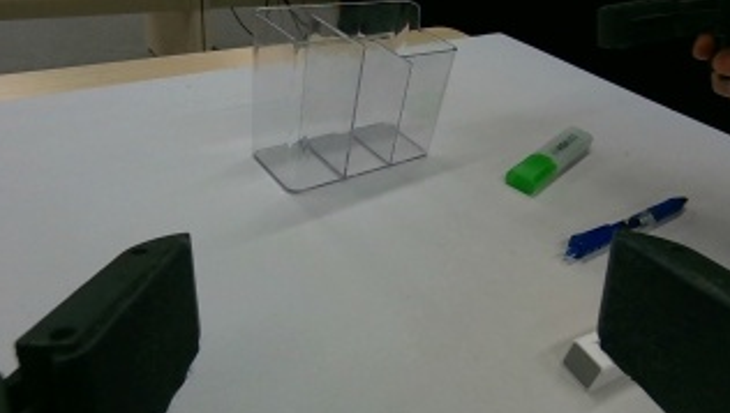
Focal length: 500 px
1. Where in the image do you see a highlighter, and how far from the camera (in inches)? Return JSON.
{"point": [546, 158], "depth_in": 15.4}
2. Pick the farther one: the point at x=234, y=377 or the point at x=183, y=128. Return JSON.
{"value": "point at x=183, y=128"}
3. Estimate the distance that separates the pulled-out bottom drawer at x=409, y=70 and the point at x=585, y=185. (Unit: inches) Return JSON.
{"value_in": null}
